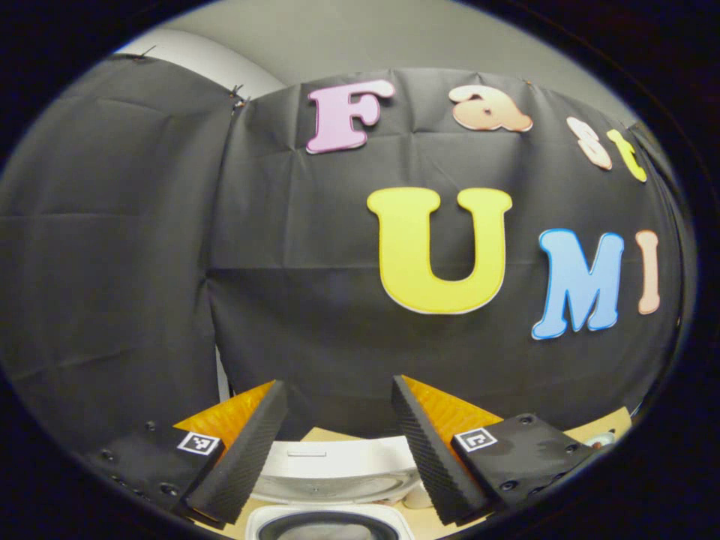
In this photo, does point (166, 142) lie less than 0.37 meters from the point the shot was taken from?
no
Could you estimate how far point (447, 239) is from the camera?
55.5 centimeters
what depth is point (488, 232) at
52.0 centimeters
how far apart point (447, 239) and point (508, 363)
41.9 centimeters
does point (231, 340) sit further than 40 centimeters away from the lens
yes
